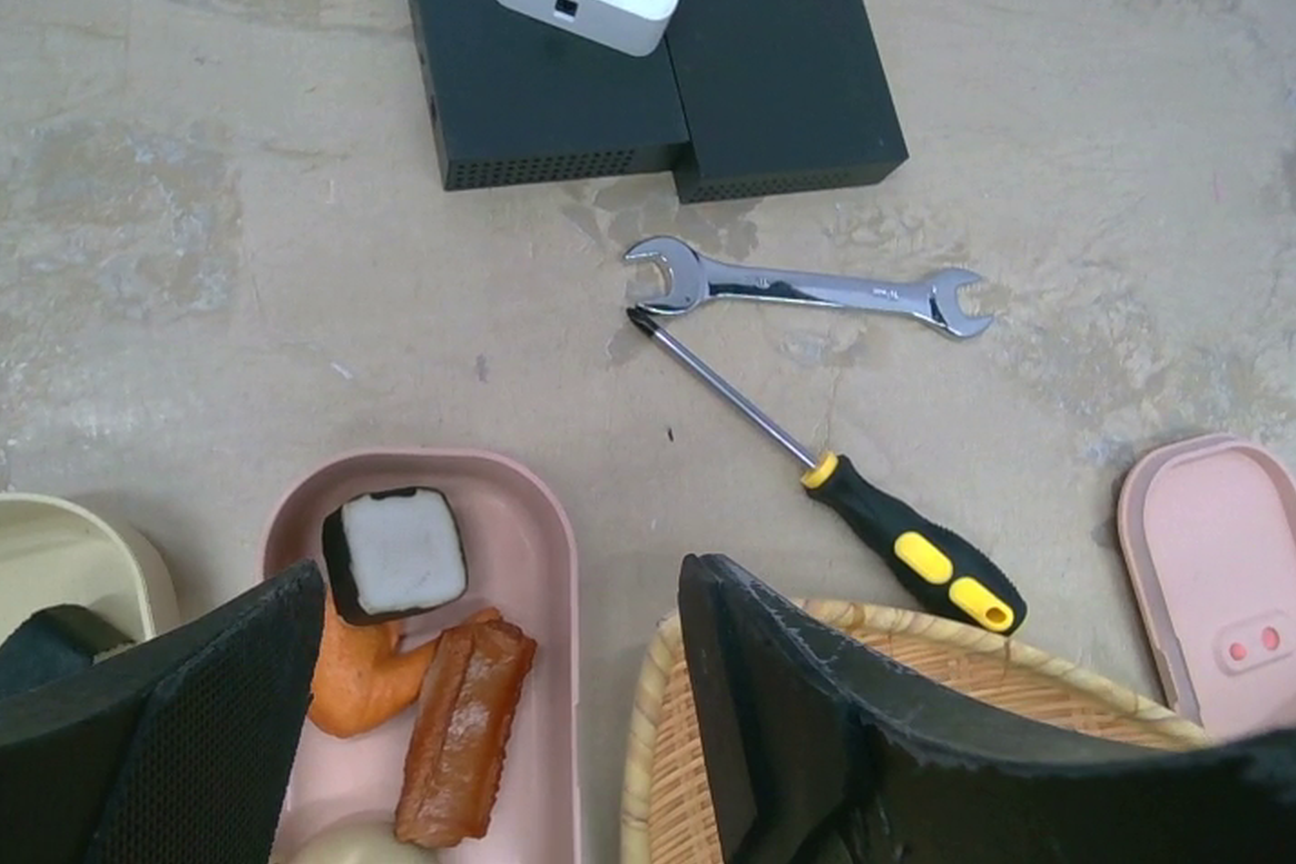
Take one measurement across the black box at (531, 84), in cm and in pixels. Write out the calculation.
Actual size ≈ 10.1 cm
Endpoints: (426, 94), (672, 72)
Size in pixels = √((672 - 426)² + (94 - 72)²) = 247 px
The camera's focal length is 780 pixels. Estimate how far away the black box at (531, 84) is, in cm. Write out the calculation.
Depth = focal length × actual size / size in pixels = 780 × 10.1 / 247 = 31.9 cm
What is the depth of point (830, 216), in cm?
35.2
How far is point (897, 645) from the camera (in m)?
0.289
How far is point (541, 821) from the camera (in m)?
0.274
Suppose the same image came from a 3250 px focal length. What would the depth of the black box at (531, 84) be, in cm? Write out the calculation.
Depth = focal length × actual size / size in pixels = 3250 × 10.1 / 247 = 132.9 cm
